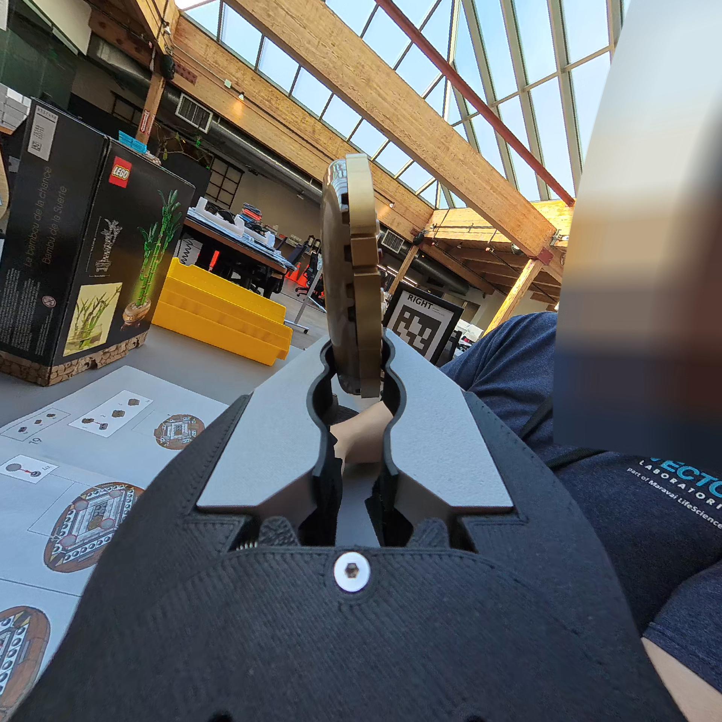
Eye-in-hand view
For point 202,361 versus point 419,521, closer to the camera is point 419,521.
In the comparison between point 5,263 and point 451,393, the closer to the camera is point 451,393.
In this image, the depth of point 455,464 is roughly 72 mm.
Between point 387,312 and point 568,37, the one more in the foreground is point 387,312.
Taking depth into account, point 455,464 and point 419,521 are 16 mm apart.
